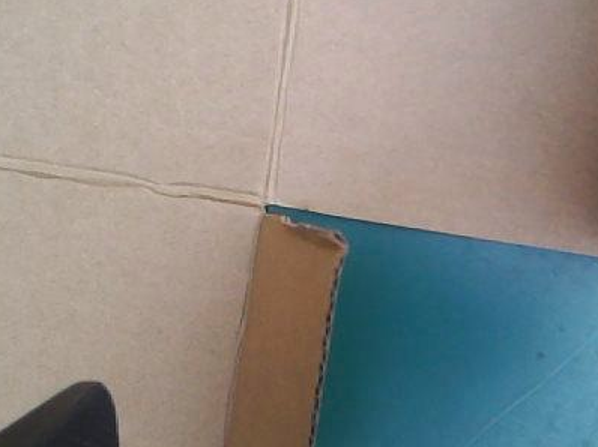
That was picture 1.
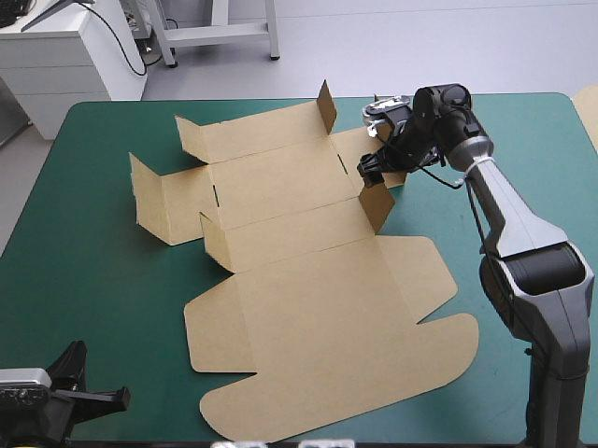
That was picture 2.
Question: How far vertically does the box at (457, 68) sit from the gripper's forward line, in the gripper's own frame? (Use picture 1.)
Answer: 4.5 cm up.

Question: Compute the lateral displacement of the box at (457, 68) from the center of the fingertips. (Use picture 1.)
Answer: 2.4 cm to the right.

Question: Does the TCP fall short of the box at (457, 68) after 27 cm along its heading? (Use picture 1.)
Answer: No.

